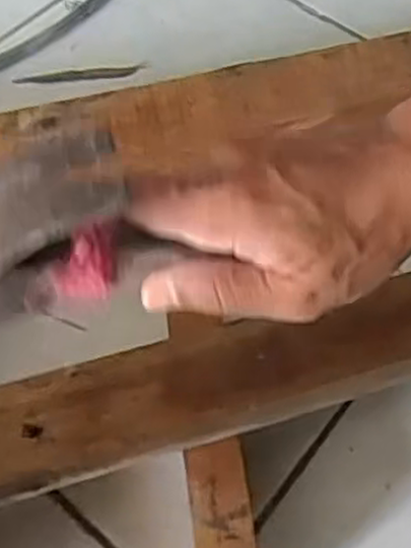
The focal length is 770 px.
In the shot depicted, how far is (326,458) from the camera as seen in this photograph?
1.530 ft

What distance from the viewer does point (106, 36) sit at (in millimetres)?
632

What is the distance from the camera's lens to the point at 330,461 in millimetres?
466

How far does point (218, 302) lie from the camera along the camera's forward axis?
0.311 m

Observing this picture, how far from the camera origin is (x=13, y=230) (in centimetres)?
25.5

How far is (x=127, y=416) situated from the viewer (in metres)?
0.400

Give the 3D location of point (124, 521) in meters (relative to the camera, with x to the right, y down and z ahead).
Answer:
(-0.042, 0.133, 0.463)

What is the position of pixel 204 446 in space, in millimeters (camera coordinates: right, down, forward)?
(1, 87, 422)

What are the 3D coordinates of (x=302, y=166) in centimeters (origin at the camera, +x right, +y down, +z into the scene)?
(3.9, -4.3, 30.4)

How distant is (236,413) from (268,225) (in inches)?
5.40

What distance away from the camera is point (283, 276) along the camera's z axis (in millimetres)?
306

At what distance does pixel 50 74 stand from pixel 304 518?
0.384m

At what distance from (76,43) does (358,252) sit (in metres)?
0.409

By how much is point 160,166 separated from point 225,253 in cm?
18.2

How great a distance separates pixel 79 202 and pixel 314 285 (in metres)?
0.100

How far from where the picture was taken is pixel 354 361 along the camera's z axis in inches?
16.07

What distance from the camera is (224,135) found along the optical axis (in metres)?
0.479
